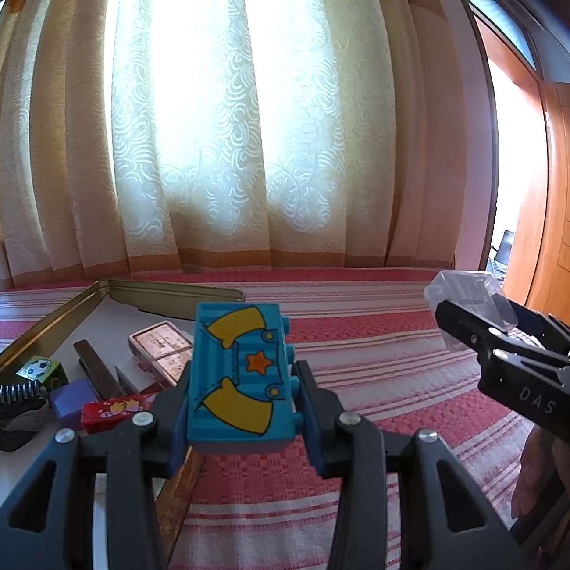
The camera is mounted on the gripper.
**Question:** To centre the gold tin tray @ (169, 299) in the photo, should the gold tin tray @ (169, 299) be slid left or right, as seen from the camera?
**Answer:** right

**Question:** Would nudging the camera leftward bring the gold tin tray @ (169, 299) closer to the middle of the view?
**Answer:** yes

